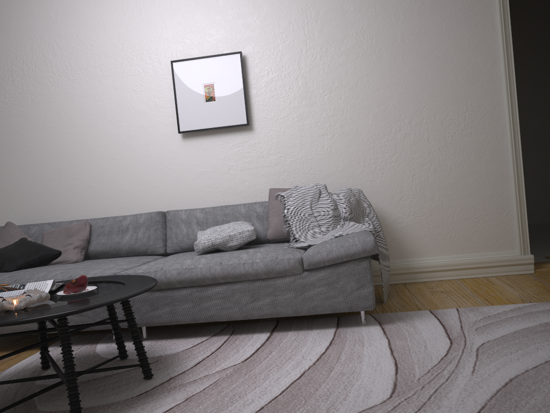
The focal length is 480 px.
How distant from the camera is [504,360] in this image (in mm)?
1969

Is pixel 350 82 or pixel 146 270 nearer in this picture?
pixel 146 270

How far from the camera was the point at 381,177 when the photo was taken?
368 cm

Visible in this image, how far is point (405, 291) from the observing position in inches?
135

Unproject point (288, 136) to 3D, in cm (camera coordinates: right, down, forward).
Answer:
(-4, -56, 375)

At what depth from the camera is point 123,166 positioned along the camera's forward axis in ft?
12.9

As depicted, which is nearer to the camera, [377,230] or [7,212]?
[377,230]

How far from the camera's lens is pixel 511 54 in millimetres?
3531

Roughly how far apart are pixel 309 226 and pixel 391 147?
992mm

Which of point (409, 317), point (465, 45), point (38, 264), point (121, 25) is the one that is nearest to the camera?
point (409, 317)

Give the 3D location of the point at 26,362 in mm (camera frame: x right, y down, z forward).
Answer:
(-1459, 849, 2597)

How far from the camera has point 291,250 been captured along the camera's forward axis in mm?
2814

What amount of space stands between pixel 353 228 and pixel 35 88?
293 cm

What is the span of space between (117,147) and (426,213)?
2544mm

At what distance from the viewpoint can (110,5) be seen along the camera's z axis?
3875mm

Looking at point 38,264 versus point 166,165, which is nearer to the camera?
point 38,264

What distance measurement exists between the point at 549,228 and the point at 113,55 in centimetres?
545

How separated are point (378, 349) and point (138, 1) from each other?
3.28m

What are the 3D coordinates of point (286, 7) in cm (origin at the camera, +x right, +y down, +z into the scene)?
(-6, -155, 371)

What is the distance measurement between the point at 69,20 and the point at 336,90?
7.50ft

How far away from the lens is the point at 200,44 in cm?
381

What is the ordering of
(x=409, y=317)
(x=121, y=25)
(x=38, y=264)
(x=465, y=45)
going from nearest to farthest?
1. (x=409, y=317)
2. (x=38, y=264)
3. (x=465, y=45)
4. (x=121, y=25)

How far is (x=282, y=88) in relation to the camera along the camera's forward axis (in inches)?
147
